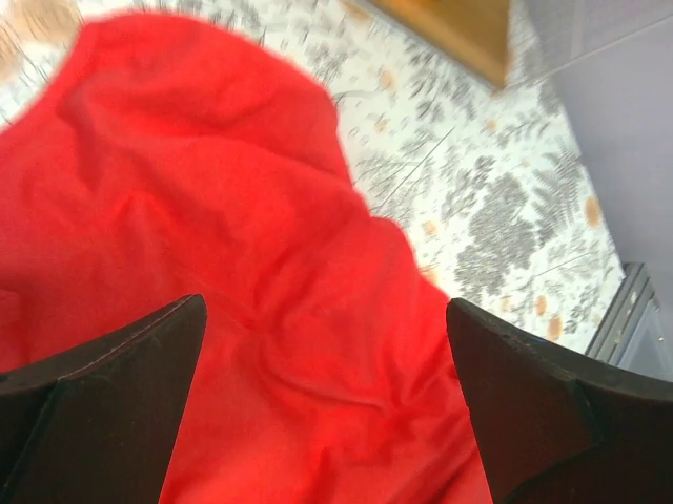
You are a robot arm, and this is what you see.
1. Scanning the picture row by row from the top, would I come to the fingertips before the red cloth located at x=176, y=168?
No.
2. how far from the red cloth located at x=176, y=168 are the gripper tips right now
The fingertips are 12.9 centimetres from the red cloth located at x=176, y=168.
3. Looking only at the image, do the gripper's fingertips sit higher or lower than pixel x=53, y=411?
In the image, the gripper's fingertips appear higher than pixel x=53, y=411.
